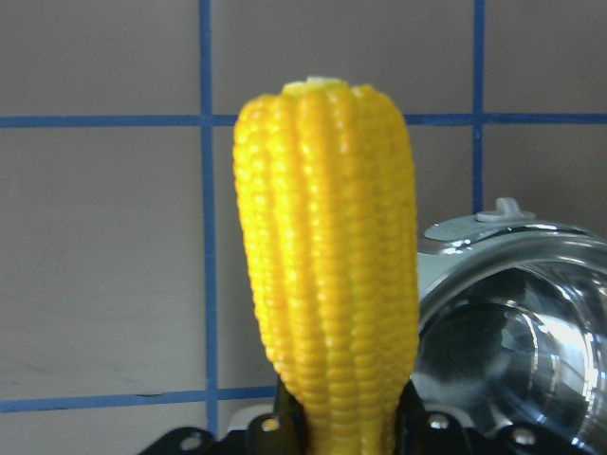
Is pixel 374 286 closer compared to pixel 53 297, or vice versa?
pixel 374 286

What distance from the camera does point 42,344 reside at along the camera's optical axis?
0.37 meters

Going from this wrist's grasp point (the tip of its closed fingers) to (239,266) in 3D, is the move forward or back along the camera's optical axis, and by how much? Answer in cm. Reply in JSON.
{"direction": "forward", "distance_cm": 22.4}

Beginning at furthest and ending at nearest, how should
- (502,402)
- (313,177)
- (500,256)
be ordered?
1. (502,402)
2. (500,256)
3. (313,177)

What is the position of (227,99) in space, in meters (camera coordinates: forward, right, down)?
(0.381, -0.070, -0.111)

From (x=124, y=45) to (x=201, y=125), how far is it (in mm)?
93

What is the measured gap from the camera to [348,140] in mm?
101

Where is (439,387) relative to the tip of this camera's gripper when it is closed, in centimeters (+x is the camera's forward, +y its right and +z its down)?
(19.7, 9.6, 7.3)

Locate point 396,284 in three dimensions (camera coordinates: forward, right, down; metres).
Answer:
(0.114, 0.023, 0.015)

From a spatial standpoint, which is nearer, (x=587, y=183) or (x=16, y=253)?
(x=16, y=253)

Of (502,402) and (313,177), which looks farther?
(502,402)

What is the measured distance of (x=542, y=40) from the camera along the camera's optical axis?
40.7 cm

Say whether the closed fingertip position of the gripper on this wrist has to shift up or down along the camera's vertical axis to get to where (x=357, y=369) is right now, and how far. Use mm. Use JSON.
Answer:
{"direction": "up", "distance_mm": 21}

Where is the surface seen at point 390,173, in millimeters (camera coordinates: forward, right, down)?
(107, 20, -13)

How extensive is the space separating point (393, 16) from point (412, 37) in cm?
2.5

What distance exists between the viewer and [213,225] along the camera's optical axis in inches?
15.02

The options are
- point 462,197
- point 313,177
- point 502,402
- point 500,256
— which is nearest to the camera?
point 313,177

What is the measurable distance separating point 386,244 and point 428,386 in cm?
28.6

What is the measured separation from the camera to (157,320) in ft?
1.24

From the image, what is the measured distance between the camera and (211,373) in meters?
0.38

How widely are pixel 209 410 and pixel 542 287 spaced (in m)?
0.30

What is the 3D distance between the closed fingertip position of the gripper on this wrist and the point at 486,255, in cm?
15.4

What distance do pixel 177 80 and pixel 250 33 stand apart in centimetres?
7.5

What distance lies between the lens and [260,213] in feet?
0.36

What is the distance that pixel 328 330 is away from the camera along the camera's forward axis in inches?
4.43

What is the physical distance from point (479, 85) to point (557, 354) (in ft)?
0.80

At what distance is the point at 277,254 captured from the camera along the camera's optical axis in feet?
0.36
